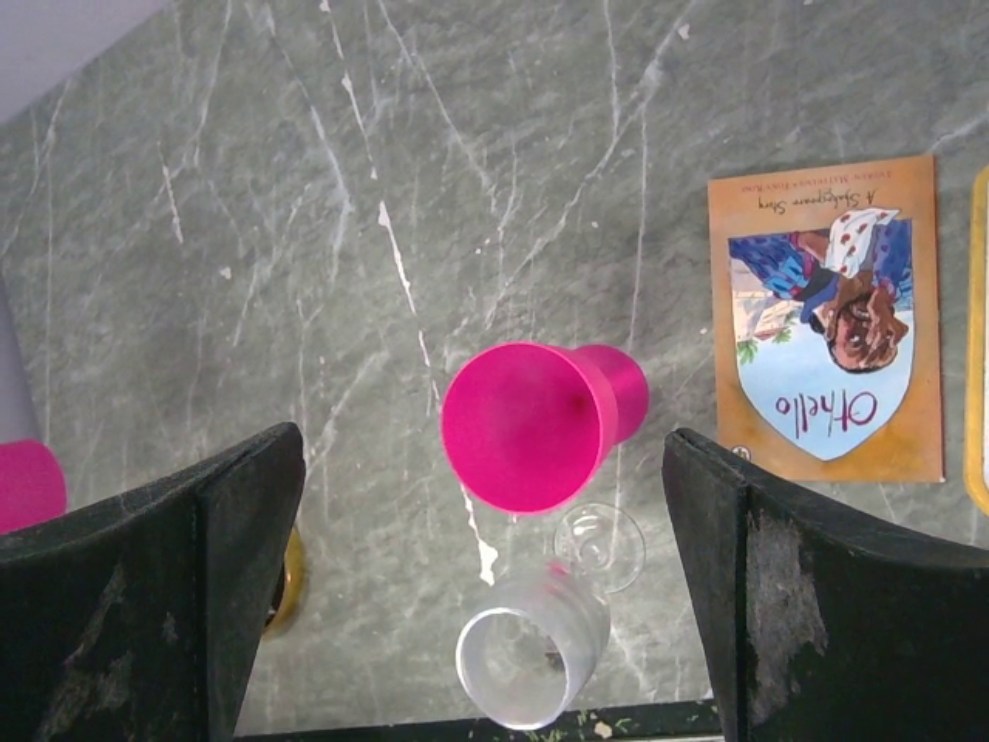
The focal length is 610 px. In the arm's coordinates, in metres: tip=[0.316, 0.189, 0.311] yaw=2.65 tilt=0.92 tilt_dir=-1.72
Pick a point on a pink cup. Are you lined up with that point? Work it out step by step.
Pink cup: at (533, 416)
Where the gripper would land if it went straight down: (672, 377)
Gap right in the image: about -0.067 m
Gap up in the image: about -0.021 m
Image right, in the arm's axes = (cos(yaw), sin(yaw)) = (cos(2.65), sin(2.65)) = (-0.882, 0.472)
Image up, in the arm's axes = (-sin(yaw), cos(yaw)) = (-0.472, -0.882)
Move = gap right * image right + gap up * image up = -0.067 * (-0.882, 0.472) + (-0.021) * (-0.472, -0.882) = (0.069, -0.013) m
Target = tip + move = (0.316, 0.189) + (0.069, -0.013) = (0.385, 0.176) m
Length of the move = sqrt(0.069^2 + (-0.013)^2) = 0.070 m
Lined up (within 0.02 m)? 0.070 >= 0.02, so no
